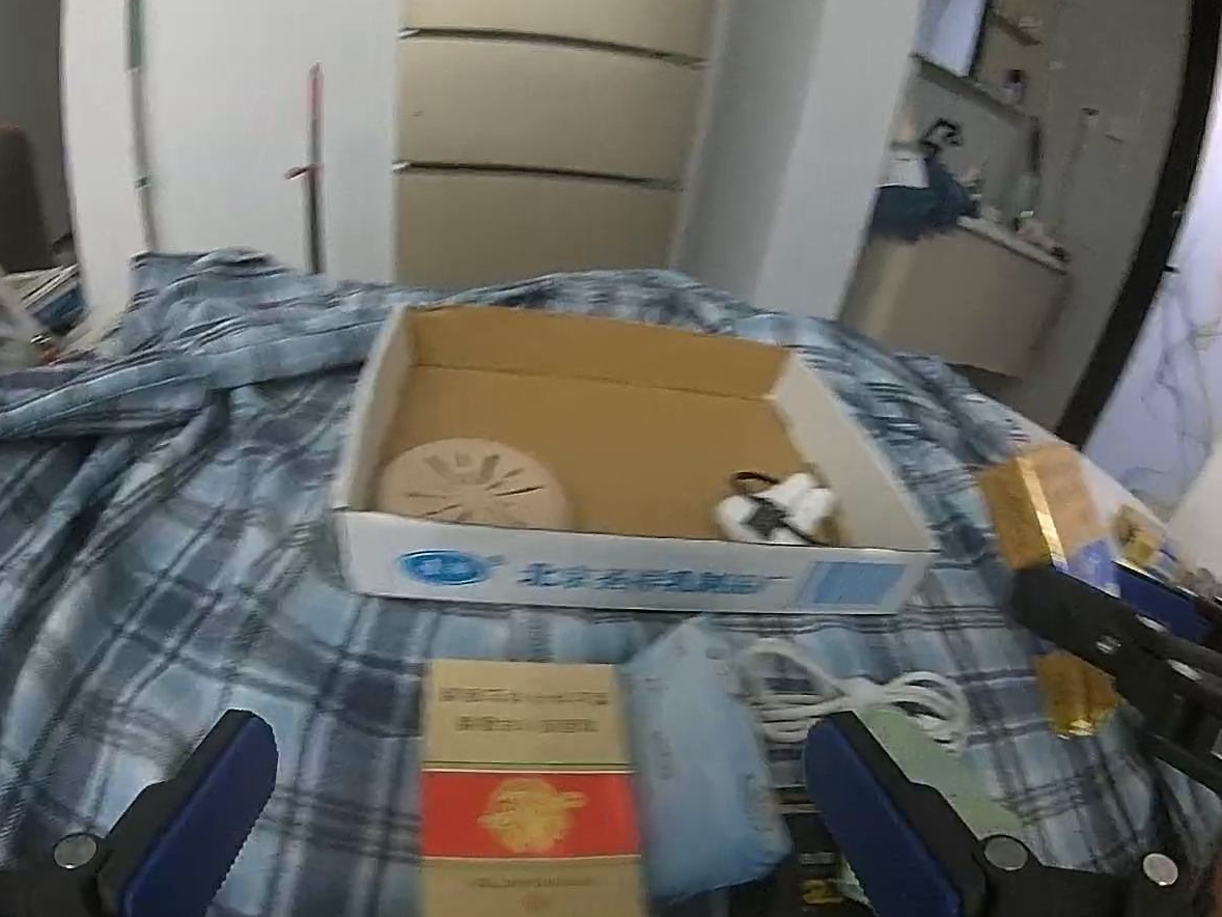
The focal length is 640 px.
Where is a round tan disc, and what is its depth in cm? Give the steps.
Pixel: (446, 479)
Edge pixels: (382, 474), (561, 488)
Apparent size = √((561 − 382)² + (488 − 474)²) = 180 px
Real size ≈ 7.5 cm
Depth = focal length × real size / apparent size = 640 × 7.5 / 180 = 26.7 cm
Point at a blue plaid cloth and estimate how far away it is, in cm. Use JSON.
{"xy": [8, 703], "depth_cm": 15.3}
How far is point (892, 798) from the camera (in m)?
0.078
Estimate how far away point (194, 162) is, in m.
1.241
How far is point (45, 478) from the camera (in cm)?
24.0
